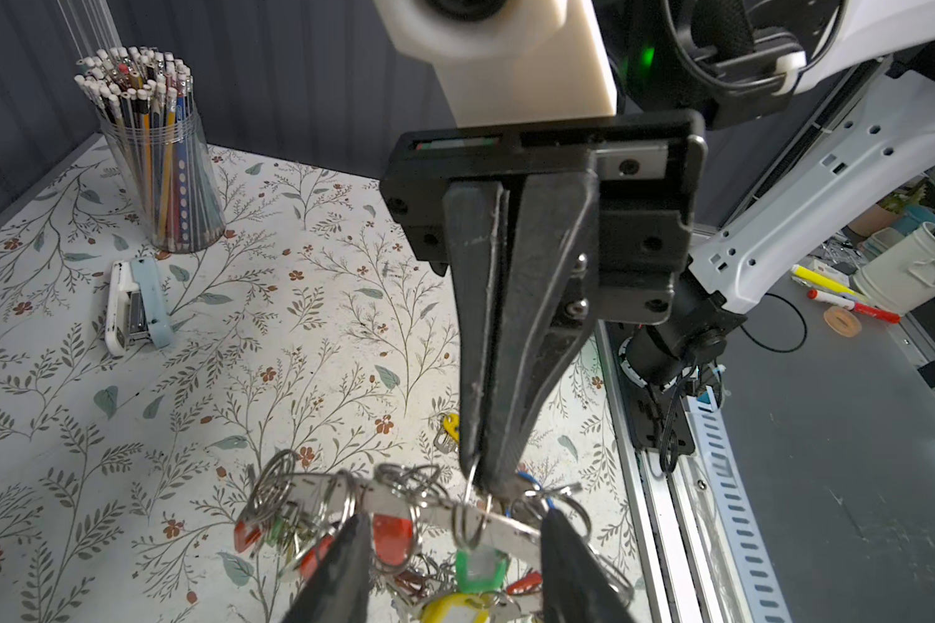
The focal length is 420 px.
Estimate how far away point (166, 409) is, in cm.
38.3
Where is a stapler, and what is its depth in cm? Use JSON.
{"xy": [135, 316], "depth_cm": 41.2}
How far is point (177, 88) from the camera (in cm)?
39.5
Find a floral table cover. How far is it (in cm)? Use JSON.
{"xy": [39, 441], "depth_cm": 34.8}
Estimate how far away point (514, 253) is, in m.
0.122
